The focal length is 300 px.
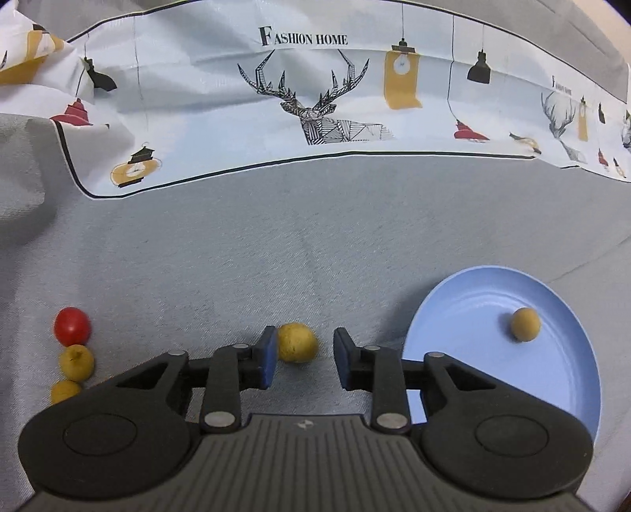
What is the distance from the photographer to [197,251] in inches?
8.98

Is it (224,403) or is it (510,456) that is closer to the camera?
(510,456)

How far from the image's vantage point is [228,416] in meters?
0.06

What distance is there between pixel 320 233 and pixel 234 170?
0.12m

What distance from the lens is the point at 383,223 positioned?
0.26 meters

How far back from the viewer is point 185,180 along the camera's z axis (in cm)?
28.1

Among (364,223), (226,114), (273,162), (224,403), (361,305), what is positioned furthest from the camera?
(226,114)

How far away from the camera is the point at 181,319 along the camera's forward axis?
0.19m

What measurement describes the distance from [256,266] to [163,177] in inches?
6.52

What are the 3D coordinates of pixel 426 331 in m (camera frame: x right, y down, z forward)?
(0.080, 0.045, 0.185)

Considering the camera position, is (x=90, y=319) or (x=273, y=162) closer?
(x=90, y=319)

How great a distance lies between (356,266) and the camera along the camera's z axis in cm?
22.9

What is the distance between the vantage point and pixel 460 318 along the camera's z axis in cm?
20.0

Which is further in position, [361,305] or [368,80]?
[368,80]

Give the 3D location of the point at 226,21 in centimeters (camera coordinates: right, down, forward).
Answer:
(-10.4, -30.8, 26.3)

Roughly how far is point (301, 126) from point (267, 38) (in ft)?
0.44

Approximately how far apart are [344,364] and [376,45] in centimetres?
43.7

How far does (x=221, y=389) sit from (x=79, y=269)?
0.734 ft

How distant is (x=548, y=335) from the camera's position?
0.618 feet

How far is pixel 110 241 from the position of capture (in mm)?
226

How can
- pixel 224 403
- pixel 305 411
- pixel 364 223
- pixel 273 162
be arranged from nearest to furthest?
1. pixel 224 403
2. pixel 305 411
3. pixel 364 223
4. pixel 273 162

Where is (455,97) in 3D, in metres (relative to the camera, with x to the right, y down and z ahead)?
(0.259, -0.297, 0.410)

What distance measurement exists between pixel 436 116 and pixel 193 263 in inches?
16.70
